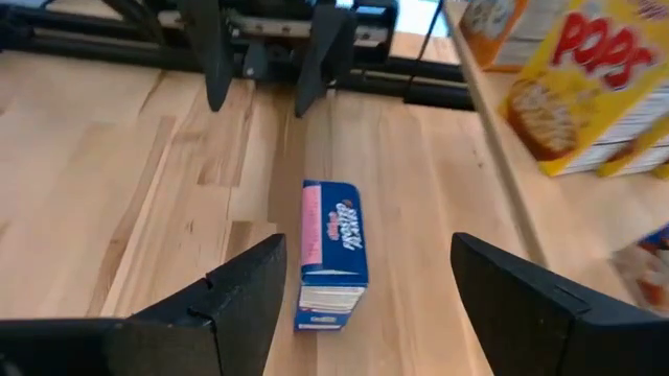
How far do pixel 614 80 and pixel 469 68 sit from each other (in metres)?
0.132

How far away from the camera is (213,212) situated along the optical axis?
13.47 inches

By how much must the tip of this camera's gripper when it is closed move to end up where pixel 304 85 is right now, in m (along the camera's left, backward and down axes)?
(0.035, -0.111, -0.086)

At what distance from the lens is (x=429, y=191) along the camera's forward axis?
40.3 cm

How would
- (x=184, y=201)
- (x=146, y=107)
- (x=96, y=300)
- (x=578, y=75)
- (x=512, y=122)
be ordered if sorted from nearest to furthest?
(x=578, y=75)
(x=512, y=122)
(x=96, y=300)
(x=184, y=201)
(x=146, y=107)

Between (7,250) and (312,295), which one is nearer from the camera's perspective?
(312,295)

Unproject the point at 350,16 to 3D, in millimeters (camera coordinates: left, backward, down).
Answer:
(-6, -227, -116)

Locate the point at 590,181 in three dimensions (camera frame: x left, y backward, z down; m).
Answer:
(-0.176, -0.238, -0.005)

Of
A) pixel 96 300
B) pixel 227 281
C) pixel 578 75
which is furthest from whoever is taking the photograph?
pixel 96 300

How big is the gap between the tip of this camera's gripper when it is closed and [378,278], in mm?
232

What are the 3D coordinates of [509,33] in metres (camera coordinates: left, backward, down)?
(-0.133, -0.268, -0.123)

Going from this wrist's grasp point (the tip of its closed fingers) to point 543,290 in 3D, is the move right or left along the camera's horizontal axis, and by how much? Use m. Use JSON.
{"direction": "right", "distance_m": 0.029}

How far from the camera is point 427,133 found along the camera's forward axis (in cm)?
46.3

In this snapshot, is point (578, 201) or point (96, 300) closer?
point (578, 201)

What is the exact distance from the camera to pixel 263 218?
1.139 feet

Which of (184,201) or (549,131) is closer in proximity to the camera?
(549,131)

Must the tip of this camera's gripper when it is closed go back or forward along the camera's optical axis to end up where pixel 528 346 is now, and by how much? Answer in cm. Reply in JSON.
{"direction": "back", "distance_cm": 4.0}

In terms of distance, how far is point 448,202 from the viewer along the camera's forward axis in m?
0.398

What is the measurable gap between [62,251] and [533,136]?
398 mm

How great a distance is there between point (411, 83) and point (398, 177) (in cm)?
16.8

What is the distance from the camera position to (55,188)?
12.96 inches

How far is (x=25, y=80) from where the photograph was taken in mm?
402

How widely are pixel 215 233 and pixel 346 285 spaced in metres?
0.182

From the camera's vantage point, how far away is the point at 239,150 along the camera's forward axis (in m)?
0.393

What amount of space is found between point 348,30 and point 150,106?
0.973ft

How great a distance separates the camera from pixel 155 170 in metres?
0.359

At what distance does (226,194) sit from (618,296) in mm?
327
